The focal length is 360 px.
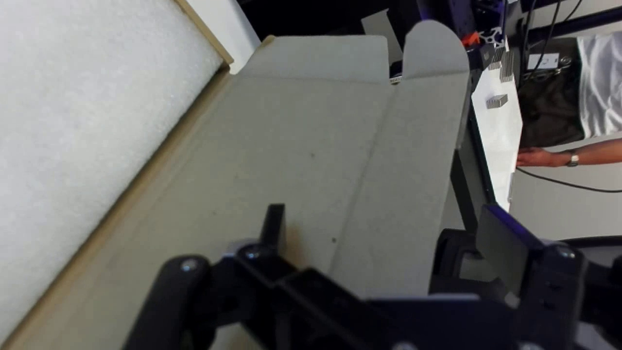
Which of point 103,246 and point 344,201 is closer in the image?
point 344,201

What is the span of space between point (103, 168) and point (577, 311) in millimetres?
234

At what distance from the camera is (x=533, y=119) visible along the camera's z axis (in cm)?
126.2

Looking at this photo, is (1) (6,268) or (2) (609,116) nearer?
(1) (6,268)

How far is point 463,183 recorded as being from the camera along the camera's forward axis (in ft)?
1.23

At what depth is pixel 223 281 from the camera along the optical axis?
11.1 cm

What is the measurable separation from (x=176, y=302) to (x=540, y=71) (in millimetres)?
1449

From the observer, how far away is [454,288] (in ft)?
4.37

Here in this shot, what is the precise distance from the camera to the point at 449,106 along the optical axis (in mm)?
190

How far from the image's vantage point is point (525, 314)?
79 millimetres

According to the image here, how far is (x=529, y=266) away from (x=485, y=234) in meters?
0.03

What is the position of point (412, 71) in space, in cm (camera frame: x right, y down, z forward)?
(6.0, -6.4, 21.6)

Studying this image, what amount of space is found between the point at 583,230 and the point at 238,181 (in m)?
2.00

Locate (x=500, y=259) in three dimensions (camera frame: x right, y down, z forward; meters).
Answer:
(0.073, 0.032, 0.140)

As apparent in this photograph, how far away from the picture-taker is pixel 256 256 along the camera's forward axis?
0.370ft

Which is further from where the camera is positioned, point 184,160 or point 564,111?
point 564,111

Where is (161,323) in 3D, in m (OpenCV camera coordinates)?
(-0.036, 0.035, 0.085)

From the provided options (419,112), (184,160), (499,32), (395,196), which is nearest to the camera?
(395,196)

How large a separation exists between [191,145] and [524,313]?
20.6cm

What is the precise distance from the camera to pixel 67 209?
20.2 cm

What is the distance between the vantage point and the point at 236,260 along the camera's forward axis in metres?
0.11

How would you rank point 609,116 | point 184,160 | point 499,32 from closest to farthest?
point 184,160 → point 499,32 → point 609,116
